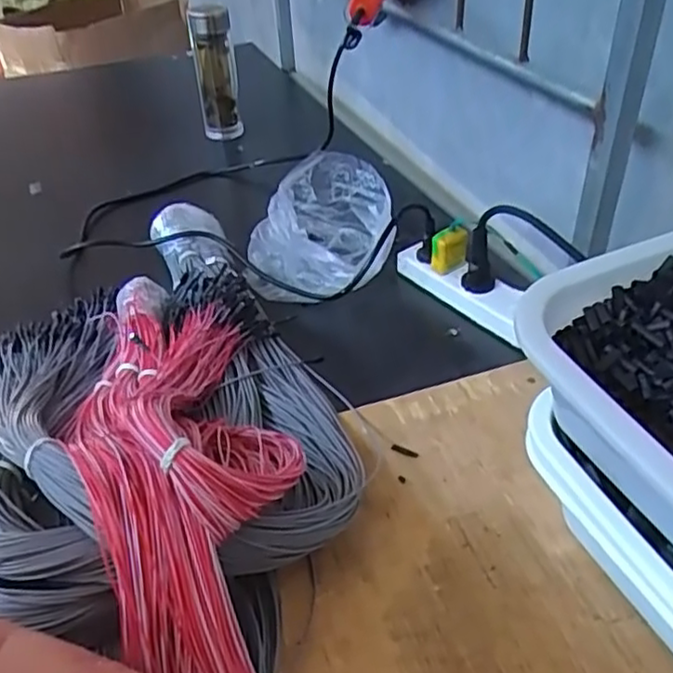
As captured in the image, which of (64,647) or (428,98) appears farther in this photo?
(428,98)

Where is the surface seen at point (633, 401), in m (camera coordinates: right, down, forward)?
(0.158, 0.034, 0.361)

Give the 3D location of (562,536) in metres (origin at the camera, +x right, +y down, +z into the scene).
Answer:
(0.150, 0.133, 0.450)

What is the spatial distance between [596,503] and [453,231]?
1.322 ft

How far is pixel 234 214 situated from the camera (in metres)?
1.136

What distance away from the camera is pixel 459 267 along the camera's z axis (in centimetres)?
74.0

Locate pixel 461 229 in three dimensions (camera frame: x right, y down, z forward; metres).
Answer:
(0.133, -0.114, 0.720)

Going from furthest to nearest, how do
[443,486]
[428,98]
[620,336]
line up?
[428,98], [443,486], [620,336]

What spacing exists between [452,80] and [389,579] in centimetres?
81.8

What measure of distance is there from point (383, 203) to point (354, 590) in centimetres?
51.5

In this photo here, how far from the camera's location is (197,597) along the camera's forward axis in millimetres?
357

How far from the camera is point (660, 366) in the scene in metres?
0.374

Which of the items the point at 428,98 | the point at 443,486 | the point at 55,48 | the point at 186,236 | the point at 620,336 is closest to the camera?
the point at 620,336

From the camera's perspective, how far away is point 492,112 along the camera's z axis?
1009 millimetres

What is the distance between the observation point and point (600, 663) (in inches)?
15.19

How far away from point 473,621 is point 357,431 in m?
0.177

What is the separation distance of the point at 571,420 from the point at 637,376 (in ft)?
0.177

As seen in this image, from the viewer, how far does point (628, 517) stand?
36.7 cm

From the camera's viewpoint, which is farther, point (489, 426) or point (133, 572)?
point (489, 426)

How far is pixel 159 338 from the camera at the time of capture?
2.009ft

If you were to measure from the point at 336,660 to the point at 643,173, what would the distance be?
20.70 inches

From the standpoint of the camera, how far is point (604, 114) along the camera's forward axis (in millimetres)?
607
